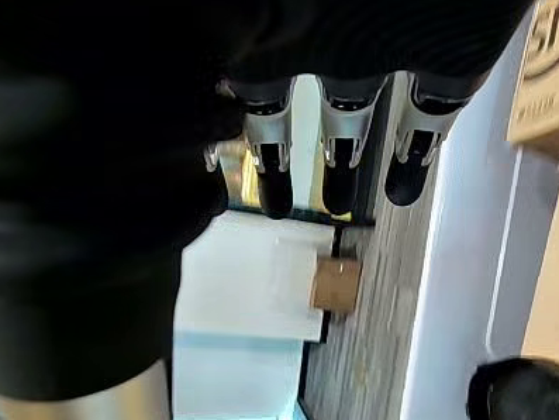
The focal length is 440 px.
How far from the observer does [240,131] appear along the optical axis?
0.245 ft

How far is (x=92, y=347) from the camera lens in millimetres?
60

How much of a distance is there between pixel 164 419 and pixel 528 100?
38.4 cm

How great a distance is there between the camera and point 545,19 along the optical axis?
0.35 m

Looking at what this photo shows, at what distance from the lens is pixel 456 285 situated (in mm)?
408

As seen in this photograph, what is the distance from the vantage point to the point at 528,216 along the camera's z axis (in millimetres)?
395

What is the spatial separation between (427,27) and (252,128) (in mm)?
74

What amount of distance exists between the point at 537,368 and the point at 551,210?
14.4 cm

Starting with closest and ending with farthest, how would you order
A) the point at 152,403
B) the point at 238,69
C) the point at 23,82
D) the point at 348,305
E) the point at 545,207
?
the point at 23,82
the point at 152,403
the point at 238,69
the point at 545,207
the point at 348,305

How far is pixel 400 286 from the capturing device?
3.955 ft

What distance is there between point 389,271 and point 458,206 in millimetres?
900

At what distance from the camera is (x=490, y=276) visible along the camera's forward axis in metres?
0.41

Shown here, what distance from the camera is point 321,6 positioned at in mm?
72

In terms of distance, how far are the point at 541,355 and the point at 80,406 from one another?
14.02 inches

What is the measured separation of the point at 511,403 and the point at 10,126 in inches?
15.30

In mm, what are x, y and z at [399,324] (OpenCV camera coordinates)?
(329, 314, 1170)

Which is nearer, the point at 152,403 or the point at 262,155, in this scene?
the point at 152,403

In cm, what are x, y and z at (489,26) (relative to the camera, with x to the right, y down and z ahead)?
(3.7, -3.1, 8.1)

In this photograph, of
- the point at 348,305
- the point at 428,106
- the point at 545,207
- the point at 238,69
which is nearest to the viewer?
the point at 238,69

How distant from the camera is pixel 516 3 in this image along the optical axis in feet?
0.26

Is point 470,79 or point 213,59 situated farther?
point 470,79

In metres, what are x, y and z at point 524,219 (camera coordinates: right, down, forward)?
(0.223, 0.008, 0.396)
